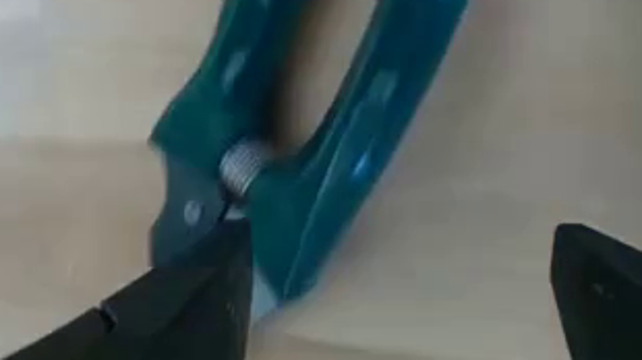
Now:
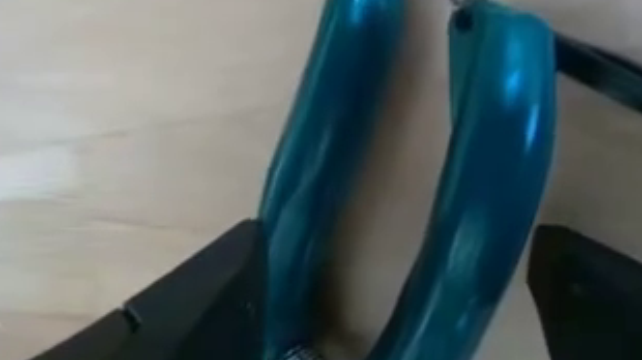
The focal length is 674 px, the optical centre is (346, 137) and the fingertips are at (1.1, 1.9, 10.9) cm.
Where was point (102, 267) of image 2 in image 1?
[64, 98]
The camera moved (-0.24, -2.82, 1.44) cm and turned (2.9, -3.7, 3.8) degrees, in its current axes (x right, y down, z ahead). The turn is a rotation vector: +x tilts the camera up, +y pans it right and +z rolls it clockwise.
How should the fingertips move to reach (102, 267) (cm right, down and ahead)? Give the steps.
Match in image 1: (64, 98)
Lens distortion: small
Without the rotation = (64, 98) rotated by (-2.9, 3.7, -3.8) degrees = (113, 150)
Shift in y = 150 - 267 = -117 px
Pixels from centre = 150 - 137 = 13 px
Depth = (focal length * move down - pixels from centre * move ahead) / shift = (674 * (-2.82) - 13 * 1.44) / (-117) = (-1900.68 - 18.72) / (-117) = -1919.4 / (-117) = 16.4 cm
Right of the camera = (x - centre x) * depth / focal length = (102 - 346) * 16.4 / 674 = -5.9 cm
Down from the camera = (y - centre y) * depth / focal length = (267 - 137) * 16.4 / 674 = 3.2 cm
From the fingertips = (right, down, depth) - fingertips = (-5.9, 3.2, 16.4) - (1.1, 1.9, 10.9) = (-7.0, 1.3, 5.5) cm
Would closing now pinch that exact spot? no
